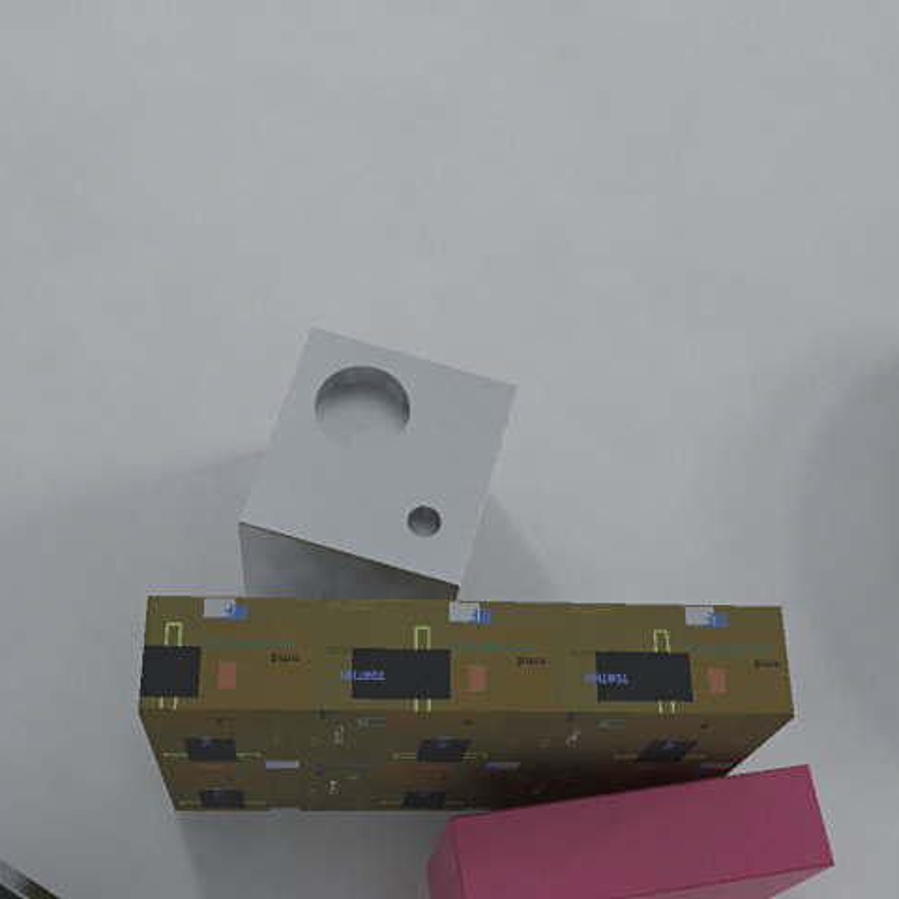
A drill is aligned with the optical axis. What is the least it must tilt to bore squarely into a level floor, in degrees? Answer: 26
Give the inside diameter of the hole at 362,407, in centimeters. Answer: 2.9
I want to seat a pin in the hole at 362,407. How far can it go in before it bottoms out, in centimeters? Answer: 1.1
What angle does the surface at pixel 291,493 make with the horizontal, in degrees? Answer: 0
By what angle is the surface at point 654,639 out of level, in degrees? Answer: 0
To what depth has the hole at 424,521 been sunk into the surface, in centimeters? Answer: 0.8
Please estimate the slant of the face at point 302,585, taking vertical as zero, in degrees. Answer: 0
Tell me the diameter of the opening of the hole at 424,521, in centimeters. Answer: 1.0
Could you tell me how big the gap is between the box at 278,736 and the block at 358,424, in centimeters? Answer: 1.8
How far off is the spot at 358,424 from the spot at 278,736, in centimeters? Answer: 10.9
